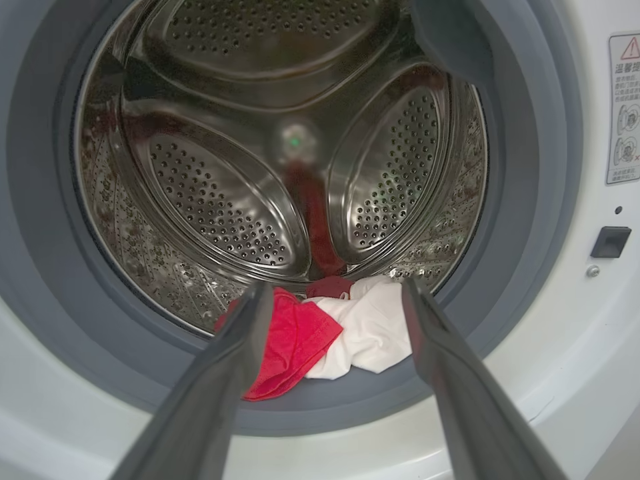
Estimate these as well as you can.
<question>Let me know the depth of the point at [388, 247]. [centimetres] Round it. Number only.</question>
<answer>57</answer>
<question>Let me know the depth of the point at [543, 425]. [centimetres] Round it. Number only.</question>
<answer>24</answer>
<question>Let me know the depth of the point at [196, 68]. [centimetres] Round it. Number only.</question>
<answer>46</answer>
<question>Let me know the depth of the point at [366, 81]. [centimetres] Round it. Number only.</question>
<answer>47</answer>
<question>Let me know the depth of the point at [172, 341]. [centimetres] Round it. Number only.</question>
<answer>27</answer>
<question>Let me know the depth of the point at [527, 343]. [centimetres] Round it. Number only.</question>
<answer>22</answer>
